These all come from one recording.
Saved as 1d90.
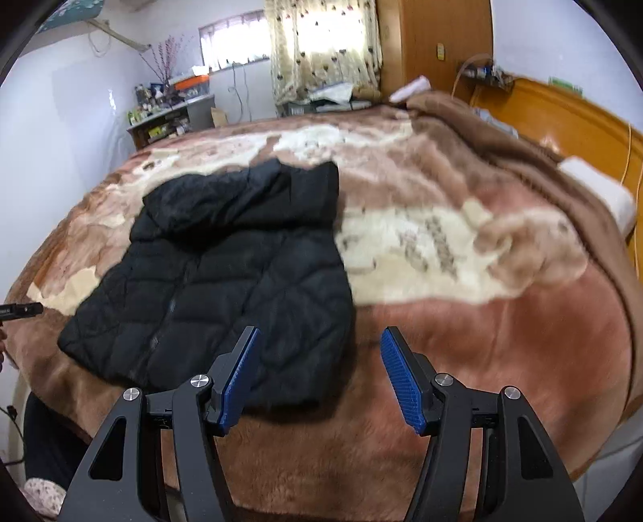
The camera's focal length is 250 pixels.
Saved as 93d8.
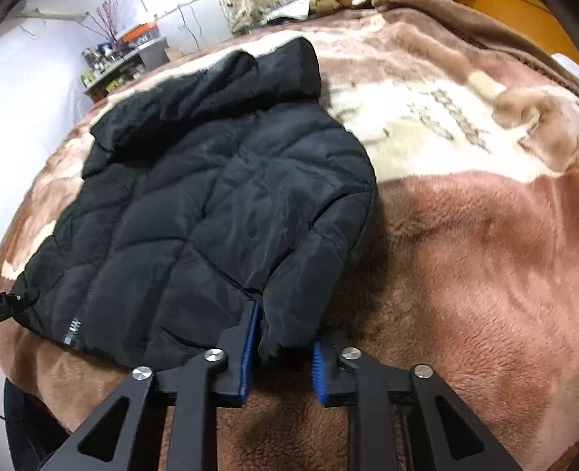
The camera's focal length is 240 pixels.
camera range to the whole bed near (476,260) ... 13.7 centimeters
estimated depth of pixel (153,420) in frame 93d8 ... 4.8 centimeters
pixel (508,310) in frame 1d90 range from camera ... 26.2 centimeters
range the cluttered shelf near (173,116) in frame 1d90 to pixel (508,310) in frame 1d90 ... 238.1 centimeters
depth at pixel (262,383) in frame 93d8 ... 11.9 centimeters
